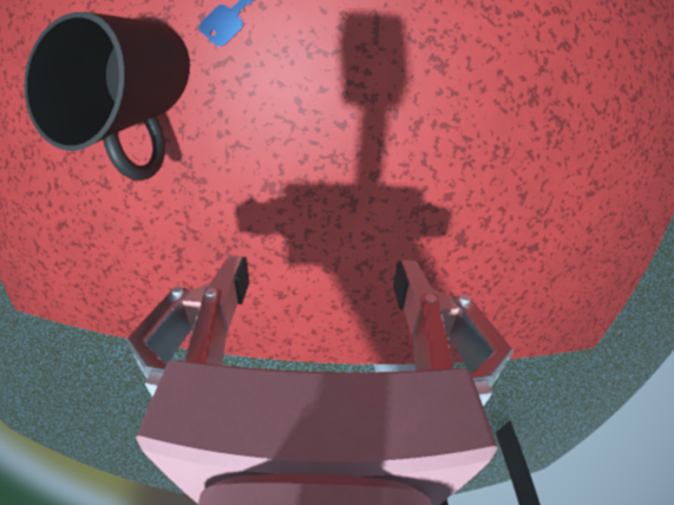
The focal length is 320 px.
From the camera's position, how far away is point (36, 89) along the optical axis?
104 millimetres

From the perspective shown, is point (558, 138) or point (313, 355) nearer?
point (558, 138)

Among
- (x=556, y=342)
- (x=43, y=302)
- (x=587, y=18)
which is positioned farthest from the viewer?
(x=556, y=342)

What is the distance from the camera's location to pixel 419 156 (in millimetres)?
235

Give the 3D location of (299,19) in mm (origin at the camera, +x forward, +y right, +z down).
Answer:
(174, -24, -159)

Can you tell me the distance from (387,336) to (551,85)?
1.002 ft

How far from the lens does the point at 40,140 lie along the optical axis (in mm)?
189

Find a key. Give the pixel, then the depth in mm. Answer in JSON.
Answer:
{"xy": [224, 21], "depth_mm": 167}

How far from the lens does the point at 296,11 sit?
17.0 cm

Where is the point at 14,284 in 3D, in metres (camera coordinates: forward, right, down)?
(0.275, -0.449, 0.047)

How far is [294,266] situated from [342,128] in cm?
12.9

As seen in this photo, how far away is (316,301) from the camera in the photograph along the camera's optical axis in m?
0.309

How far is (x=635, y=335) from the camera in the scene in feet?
5.352

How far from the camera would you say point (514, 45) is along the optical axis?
185mm

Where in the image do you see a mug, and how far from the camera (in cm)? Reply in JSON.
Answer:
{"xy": [90, 82], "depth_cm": 15.4}

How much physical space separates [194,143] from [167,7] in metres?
0.111

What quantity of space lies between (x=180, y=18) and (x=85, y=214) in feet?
0.658

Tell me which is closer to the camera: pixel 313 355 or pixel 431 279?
pixel 431 279

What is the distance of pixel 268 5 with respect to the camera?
16.6 cm
